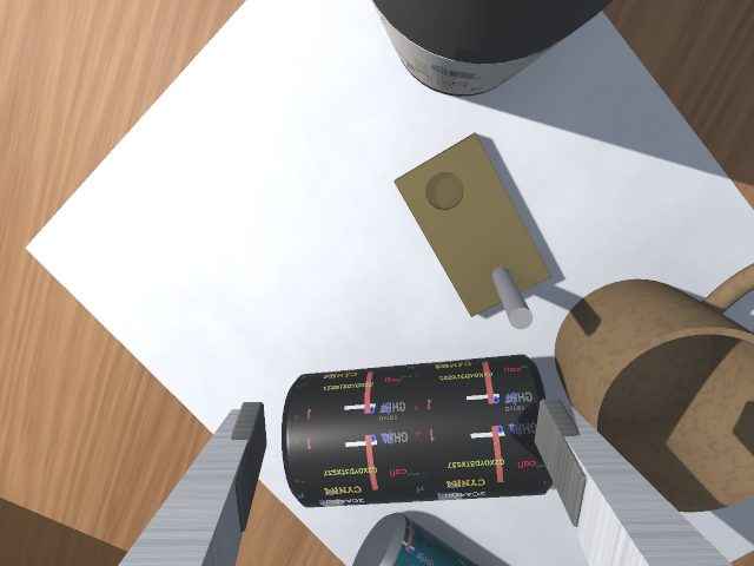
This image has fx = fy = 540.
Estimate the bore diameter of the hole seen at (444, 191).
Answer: 18 millimeters
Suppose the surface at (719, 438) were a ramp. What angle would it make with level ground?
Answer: 89°
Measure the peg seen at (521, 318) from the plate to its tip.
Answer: 65 millimeters
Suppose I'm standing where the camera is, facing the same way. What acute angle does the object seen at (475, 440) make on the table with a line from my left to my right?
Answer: 8°
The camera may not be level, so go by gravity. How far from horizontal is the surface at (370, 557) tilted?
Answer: 90°
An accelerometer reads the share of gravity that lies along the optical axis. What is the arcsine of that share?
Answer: 73°
